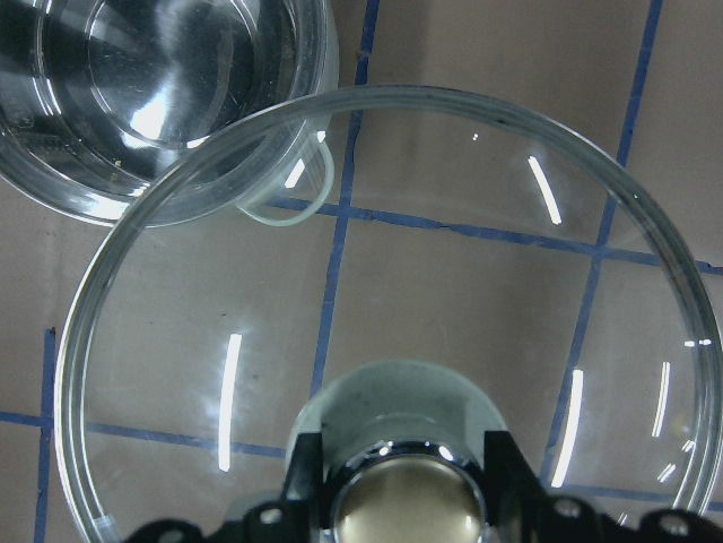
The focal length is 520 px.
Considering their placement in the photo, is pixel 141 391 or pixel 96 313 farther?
pixel 141 391

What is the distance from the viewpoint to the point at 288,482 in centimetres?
12.8

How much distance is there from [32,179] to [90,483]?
22.7 cm

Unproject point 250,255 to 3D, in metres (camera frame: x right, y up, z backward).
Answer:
(-0.101, 0.016, -0.469)

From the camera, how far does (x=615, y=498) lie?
52.8cm

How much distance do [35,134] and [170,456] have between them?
0.304m

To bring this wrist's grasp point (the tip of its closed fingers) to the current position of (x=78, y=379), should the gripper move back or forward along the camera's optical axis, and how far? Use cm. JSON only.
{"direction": "forward", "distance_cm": 2.4}

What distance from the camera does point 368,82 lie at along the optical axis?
1.455 feet

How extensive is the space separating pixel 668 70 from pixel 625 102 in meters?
0.044

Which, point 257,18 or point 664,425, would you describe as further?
point 664,425

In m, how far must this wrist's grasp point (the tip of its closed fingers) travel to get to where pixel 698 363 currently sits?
0.118

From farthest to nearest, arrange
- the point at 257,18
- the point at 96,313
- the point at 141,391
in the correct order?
the point at 141,391 > the point at 257,18 > the point at 96,313

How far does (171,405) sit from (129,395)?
3.9 centimetres

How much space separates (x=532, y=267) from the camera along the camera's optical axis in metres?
0.480

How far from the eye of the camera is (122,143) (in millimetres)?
414

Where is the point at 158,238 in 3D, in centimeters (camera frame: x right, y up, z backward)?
(-18.0, 3.1, -46.3)

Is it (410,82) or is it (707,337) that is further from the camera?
(410,82)

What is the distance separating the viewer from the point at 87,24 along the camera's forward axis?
1.280 ft

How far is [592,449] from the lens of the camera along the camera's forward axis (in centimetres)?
51.7

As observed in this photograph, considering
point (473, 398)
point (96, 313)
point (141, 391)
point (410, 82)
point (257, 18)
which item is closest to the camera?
point (473, 398)

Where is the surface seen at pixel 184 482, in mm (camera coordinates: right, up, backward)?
(-169, -198, -498)

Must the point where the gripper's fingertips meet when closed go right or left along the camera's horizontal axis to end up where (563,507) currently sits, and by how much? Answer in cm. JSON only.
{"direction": "right", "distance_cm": 3.0}

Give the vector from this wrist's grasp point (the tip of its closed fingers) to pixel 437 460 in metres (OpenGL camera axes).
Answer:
(0.007, 0.010, 0.026)

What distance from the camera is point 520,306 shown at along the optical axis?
48.7cm

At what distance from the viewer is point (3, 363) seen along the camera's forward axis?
0.475 m

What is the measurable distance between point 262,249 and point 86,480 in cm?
29.6

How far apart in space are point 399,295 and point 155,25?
29.6 cm
